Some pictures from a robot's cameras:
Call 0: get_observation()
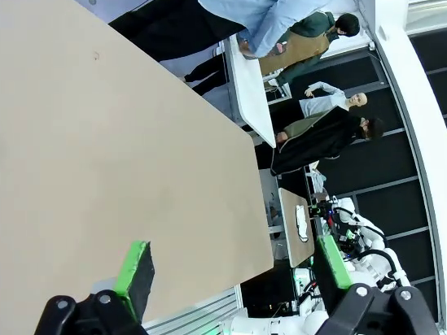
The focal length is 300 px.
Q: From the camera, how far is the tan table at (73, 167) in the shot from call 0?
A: Somewhere near 0.42 m.
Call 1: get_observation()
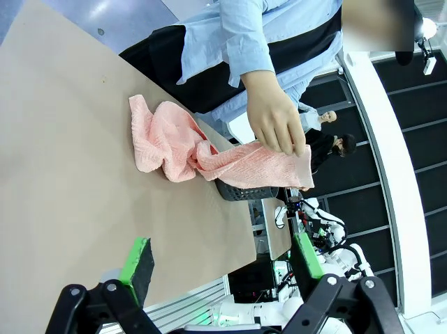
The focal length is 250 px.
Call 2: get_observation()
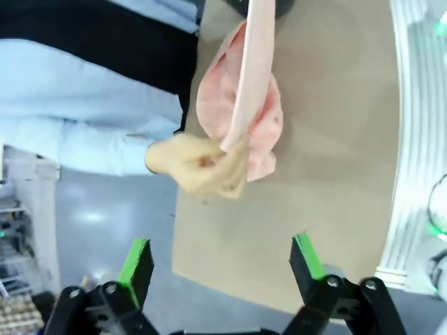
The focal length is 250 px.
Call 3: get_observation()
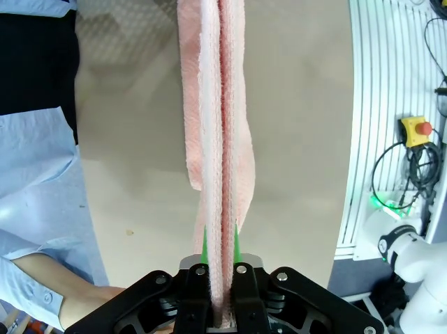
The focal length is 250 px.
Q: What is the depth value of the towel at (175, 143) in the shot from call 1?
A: Somewhere near 0.67 m.
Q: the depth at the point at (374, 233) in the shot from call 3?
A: The point at (374, 233) in the shot from call 3 sits about 0.64 m away.
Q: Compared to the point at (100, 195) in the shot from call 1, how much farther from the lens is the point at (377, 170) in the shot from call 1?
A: The point at (377, 170) in the shot from call 1 is farther by 4.01 m.
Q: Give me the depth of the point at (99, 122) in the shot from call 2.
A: 0.52 m, roughly.
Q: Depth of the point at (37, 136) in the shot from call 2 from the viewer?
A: Around 0.44 m.
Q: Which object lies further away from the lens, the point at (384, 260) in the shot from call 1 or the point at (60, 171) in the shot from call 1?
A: That's the point at (384, 260) in the shot from call 1.
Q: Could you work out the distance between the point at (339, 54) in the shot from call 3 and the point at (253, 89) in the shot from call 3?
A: ~0.20 m
